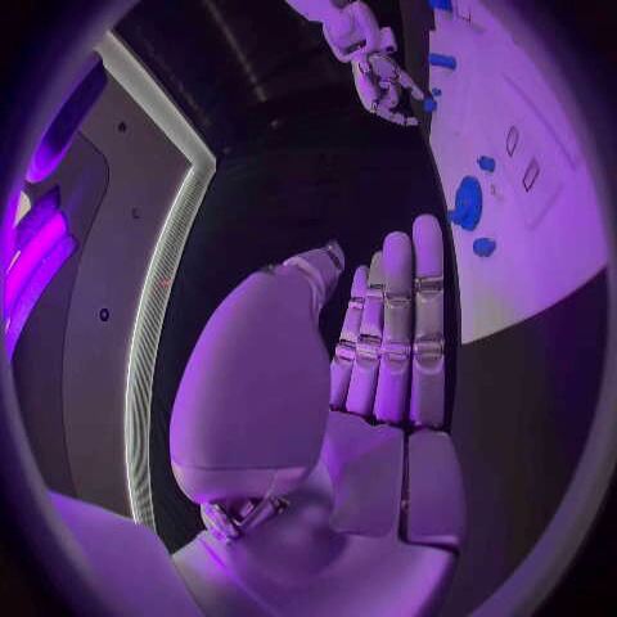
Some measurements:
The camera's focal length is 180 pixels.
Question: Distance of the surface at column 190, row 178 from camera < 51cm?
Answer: Nope.

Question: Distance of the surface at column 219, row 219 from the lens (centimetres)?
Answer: 103.9cm.

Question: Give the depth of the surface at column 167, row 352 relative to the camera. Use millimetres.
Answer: 891mm.

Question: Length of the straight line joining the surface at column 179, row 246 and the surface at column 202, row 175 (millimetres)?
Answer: 666mm.

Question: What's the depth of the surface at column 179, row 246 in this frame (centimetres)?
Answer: 109.9cm.

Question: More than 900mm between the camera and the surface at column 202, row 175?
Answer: Yep.

